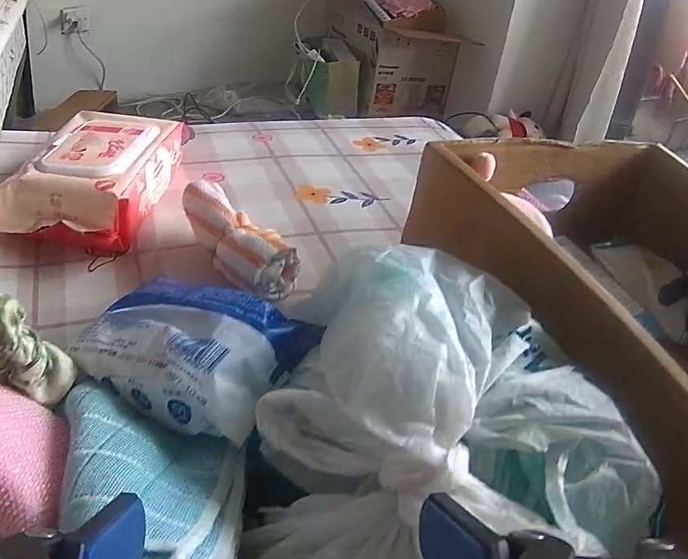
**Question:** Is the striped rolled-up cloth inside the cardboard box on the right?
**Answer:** No, it's on the patterned surface.

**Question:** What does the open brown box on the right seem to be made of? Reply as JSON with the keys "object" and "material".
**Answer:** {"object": "open brown box", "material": "cardboard"}

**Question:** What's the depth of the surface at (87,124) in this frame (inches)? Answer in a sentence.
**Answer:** It's 20.0 inches away.

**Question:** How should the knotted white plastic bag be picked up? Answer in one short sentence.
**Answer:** Grip it gently by the knot so the thin plastic doesn't tear.

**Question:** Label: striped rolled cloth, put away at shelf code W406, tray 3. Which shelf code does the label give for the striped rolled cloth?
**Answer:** W406

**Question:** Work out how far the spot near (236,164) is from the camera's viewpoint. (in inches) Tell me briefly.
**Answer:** About 22.9 inches from the camera.

